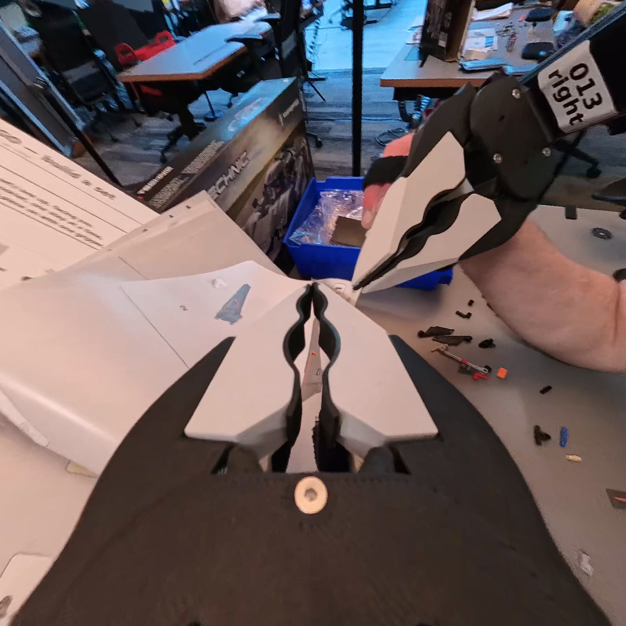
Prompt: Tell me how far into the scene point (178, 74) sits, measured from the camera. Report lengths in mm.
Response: 1642

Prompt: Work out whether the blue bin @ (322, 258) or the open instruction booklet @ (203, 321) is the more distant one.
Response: blue bin

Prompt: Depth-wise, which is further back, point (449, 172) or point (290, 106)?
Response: point (290, 106)

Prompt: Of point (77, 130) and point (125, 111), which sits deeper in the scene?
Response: point (125, 111)

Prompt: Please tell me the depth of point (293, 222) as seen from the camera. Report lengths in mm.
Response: 498

